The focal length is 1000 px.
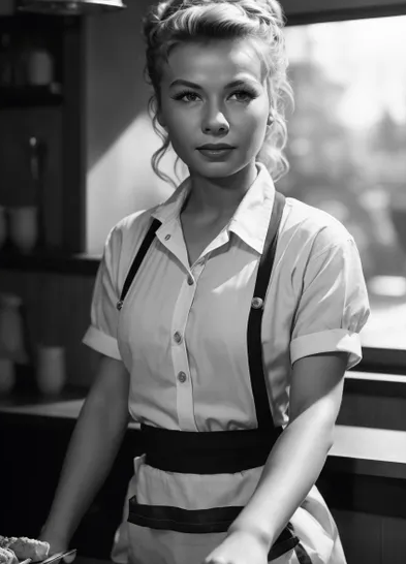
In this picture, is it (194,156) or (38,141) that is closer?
(194,156)

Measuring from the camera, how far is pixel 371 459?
246 cm

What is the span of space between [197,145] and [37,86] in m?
2.01

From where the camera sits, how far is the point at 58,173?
3.72m

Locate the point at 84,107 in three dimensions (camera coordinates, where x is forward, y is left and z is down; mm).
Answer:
(3592, 428, -627)

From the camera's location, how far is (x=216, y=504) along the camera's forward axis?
1.81m

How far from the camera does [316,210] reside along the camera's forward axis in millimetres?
1818

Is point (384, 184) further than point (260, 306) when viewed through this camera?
Yes

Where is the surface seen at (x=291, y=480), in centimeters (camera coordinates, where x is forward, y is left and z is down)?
(153, -14, 31)

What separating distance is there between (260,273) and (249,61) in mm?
371

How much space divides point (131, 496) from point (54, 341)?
1.91m

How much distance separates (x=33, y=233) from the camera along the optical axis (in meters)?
3.71

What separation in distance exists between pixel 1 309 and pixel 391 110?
1.58 meters

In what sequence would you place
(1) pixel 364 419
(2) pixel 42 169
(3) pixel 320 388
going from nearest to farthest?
(3) pixel 320 388, (1) pixel 364 419, (2) pixel 42 169

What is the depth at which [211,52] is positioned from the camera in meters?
1.72

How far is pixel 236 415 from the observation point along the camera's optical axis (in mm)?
1773

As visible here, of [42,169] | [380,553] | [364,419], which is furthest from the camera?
[42,169]

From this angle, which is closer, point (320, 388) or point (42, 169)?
point (320, 388)

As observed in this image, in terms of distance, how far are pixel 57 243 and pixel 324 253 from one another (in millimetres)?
2167

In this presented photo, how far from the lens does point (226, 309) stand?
5.75ft

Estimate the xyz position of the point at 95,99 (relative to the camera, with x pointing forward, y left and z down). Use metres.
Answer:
(3.62, 0.39, -0.66)

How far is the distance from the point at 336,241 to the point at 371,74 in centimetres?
168

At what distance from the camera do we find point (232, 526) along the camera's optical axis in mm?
1447
